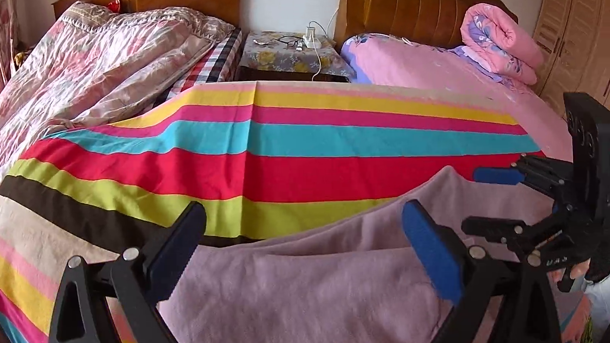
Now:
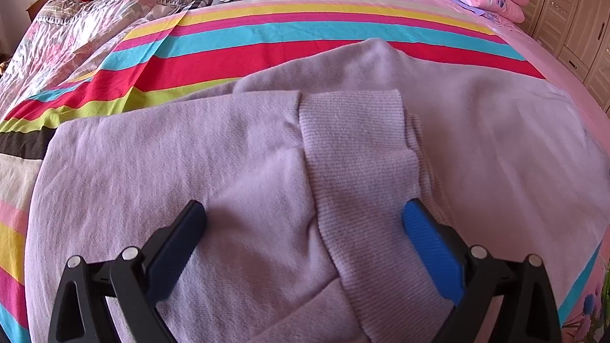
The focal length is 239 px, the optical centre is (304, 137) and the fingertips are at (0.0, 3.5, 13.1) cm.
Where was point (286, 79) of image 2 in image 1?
[400, 217]
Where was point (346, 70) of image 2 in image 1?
[433, 204]
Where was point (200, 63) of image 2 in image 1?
[304, 174]
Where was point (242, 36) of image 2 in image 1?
[332, 140]
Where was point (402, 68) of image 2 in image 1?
[463, 194]
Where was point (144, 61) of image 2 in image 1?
[234, 153]
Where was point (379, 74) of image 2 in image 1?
[451, 205]
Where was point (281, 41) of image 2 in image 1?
[370, 155]
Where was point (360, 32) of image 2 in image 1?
[425, 143]
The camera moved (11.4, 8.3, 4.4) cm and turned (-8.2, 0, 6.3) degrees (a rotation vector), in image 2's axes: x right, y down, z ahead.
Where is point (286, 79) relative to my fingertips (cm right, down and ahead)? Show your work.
Same point in image 1: (400, 217)
Lens distortion: too large to triangulate
Estimated depth ~ 18.0 cm
Right of the camera = (x - centre x) * depth / focal length = (286 - 304) * 18.0 / 239 = -1.4 cm
Down from the camera = (y - centre y) * depth / focal length = (79 - 137) * 18.0 / 239 = -4.4 cm
From the fingertips = (right, down, depth) - fingertips = (-1.4, -4.4, 18.0) - (0.0, 3.5, 13.1) = (-1.4, -7.9, 4.9) cm
Between the fingers? no
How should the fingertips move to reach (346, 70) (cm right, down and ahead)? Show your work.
Same point in image 1: (433, 204)
Lens distortion: too large to triangulate
Estimated depth ~ 19.8 cm
Right of the camera ~ 3.6 cm
Down from the camera ~ -5.7 cm
From the fingertips = (right, down, depth) - fingertips = (3.6, -5.7, 19.8) - (0.0, 3.5, 13.1) = (3.6, -9.2, 6.7) cm
Between the fingers? no
